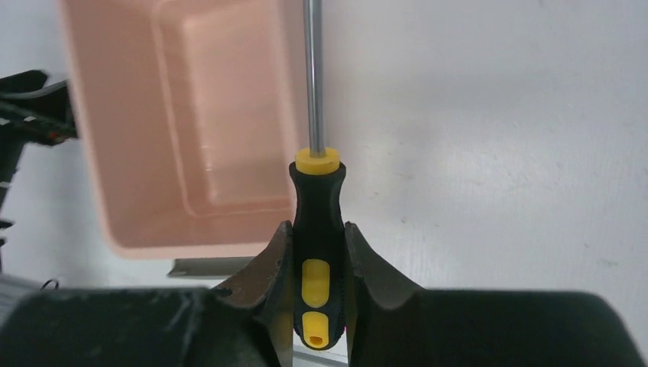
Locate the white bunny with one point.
Not in the image.
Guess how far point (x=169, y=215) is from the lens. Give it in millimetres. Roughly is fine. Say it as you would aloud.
Three hundred seventy-six millimetres.
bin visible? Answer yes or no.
Yes.
